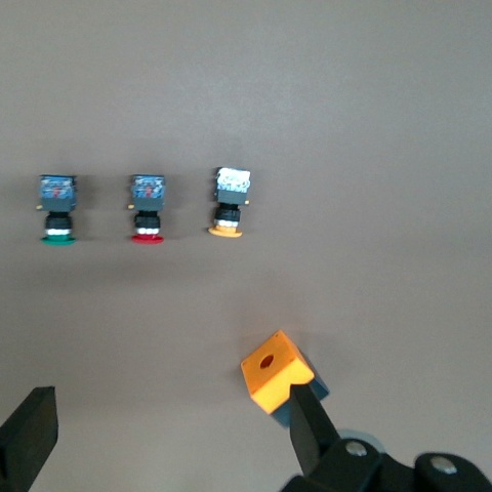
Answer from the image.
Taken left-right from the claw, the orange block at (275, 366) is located 0.104m right.
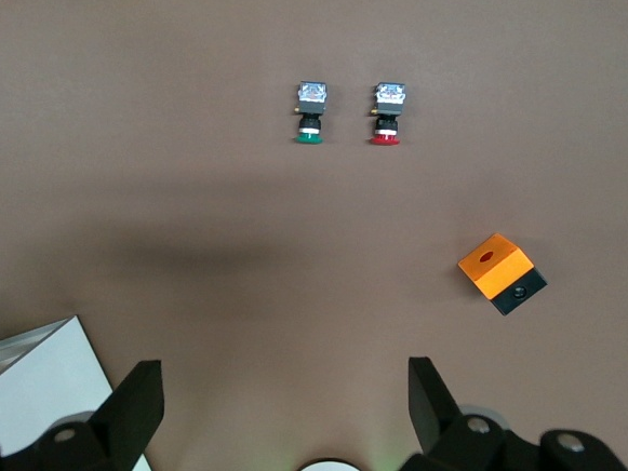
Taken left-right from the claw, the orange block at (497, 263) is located 0.251m right.
